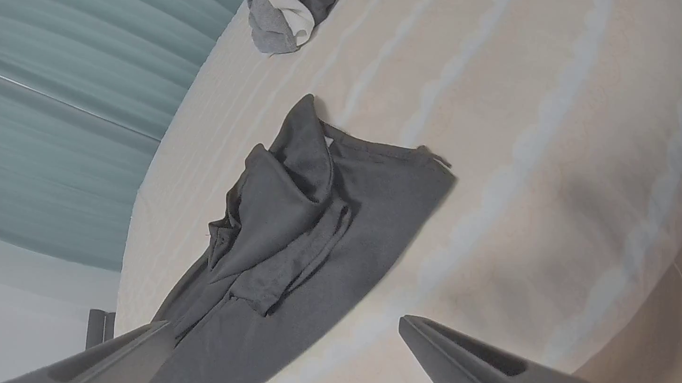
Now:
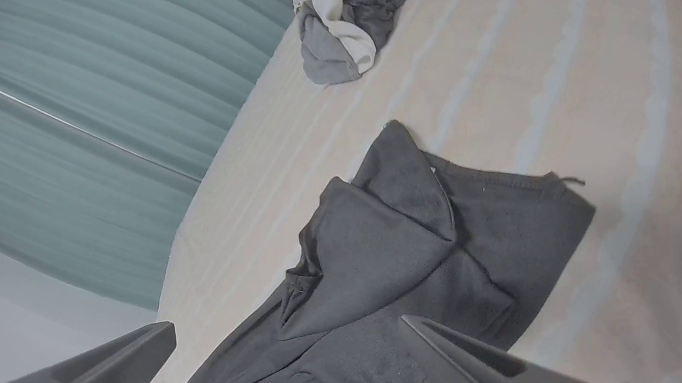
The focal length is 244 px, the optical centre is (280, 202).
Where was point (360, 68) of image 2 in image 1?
[298, 41]
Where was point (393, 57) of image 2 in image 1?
[328, 32]
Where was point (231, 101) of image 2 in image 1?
[194, 60]
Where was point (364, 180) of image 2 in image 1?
[279, 147]
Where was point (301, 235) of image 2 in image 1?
[228, 194]
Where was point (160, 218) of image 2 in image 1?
[122, 179]
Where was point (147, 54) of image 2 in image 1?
[108, 12]
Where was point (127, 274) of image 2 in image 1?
[92, 238]
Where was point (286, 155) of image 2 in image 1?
[231, 119]
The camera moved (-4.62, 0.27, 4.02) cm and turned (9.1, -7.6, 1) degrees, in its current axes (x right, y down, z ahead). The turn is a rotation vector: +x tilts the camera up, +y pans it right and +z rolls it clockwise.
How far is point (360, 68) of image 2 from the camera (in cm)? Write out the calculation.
Same point in image 1: (298, 41)
Lens distortion: too large to triangulate
Depth by eye ≈ 31.5 cm
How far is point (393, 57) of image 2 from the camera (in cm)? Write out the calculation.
Same point in image 1: (328, 32)
Lens distortion: too large to triangulate
Depth by eye ≈ 27.1 cm
